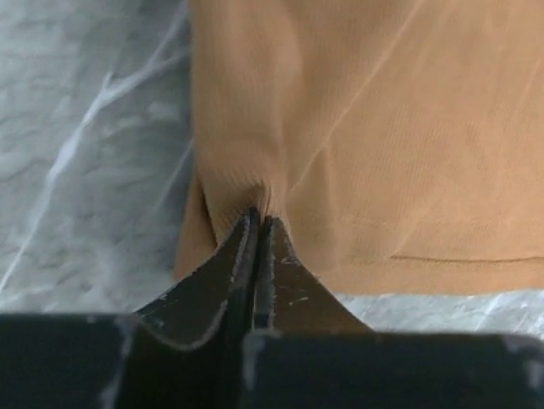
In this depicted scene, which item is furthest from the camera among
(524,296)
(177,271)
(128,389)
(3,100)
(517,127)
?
(524,296)

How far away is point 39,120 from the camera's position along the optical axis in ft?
0.44

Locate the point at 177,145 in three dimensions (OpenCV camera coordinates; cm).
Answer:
(-2.7, -1.7, 15.2)

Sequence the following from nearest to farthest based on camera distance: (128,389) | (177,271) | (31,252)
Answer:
1. (128,389)
2. (31,252)
3. (177,271)

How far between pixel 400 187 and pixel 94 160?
0.10 meters

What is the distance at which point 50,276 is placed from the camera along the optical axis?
0.15 meters

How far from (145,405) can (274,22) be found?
122 millimetres

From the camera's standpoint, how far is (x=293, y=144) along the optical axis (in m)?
0.16

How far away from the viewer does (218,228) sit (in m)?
0.16

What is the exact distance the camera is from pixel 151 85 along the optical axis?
0.463ft

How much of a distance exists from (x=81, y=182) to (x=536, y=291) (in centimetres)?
22.5

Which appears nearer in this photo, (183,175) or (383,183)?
(183,175)

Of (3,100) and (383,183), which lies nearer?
(3,100)

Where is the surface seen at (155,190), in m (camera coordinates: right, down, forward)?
(-0.034, -0.004, 0.156)

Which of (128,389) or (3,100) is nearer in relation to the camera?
(128,389)

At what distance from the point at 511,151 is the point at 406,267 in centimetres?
6.1

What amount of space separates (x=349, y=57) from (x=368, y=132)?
28mm

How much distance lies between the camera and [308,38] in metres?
0.15

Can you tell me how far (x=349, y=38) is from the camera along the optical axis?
152mm

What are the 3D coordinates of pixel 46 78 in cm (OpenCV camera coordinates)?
(-5.6, -3.1, 13.0)

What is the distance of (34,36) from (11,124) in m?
0.02

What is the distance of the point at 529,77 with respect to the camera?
0.624 ft

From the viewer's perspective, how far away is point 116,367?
1.37 inches
